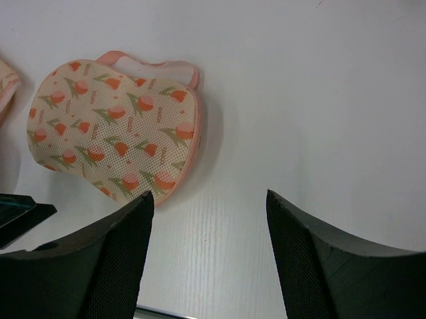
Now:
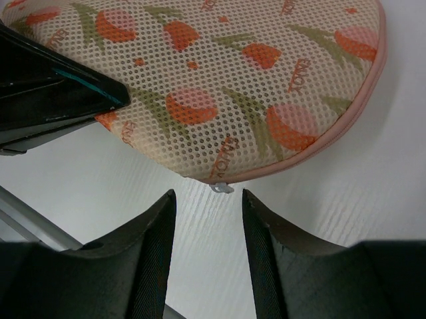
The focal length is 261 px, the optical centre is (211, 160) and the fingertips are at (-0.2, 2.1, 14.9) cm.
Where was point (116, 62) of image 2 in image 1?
[102, 169]
